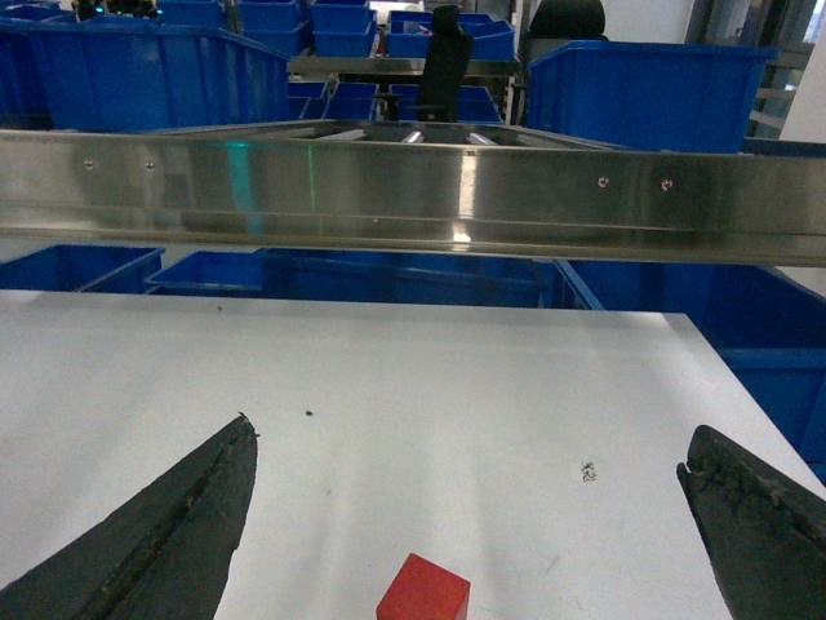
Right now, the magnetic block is 18.6 centimetres from the gripper tips.
